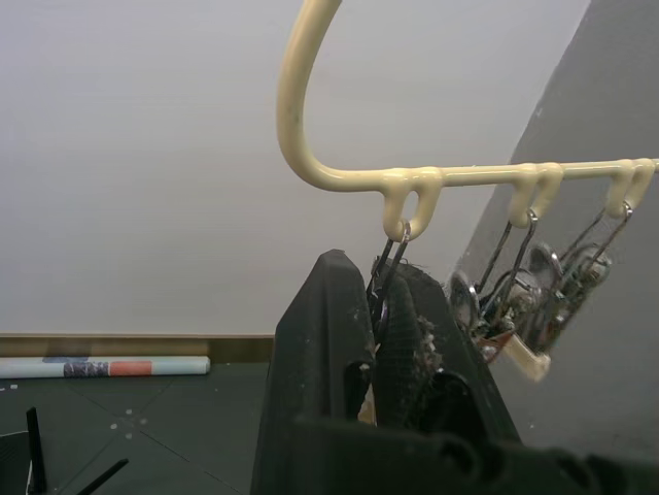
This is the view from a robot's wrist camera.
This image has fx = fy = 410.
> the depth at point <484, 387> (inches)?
2.5 in
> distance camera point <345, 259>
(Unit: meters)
0.088 m
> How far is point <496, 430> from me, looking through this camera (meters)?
0.060 m
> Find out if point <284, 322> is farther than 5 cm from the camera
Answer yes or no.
Yes
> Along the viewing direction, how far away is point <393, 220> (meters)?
0.104 m
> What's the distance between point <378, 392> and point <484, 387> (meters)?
0.018 m
